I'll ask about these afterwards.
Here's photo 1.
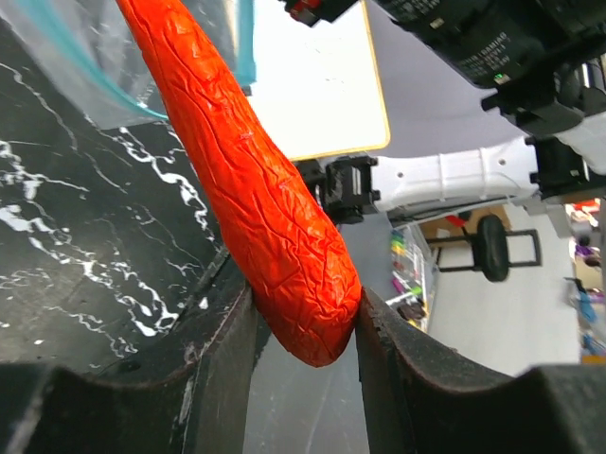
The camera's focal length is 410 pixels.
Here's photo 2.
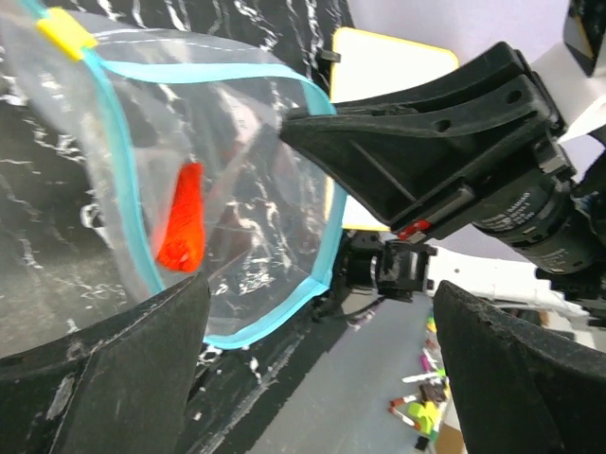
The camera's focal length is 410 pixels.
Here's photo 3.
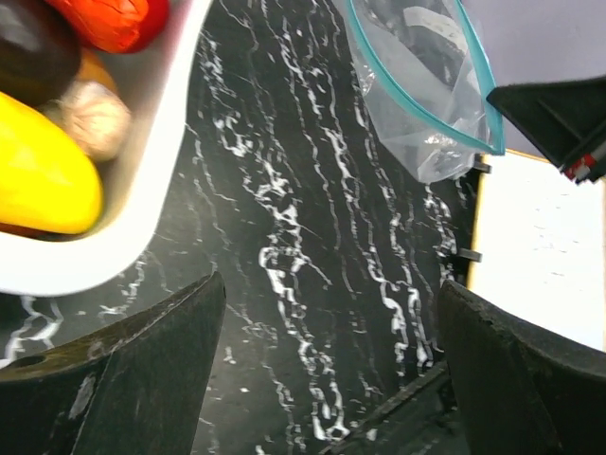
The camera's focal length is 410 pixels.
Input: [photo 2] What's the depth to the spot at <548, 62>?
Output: 0.197 m
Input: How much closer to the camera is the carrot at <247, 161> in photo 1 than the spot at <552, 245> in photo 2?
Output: 0.116 m
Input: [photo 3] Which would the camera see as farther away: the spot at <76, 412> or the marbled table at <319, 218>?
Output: the marbled table at <319, 218>
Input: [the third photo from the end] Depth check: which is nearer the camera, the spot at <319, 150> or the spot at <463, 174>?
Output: the spot at <463, 174>
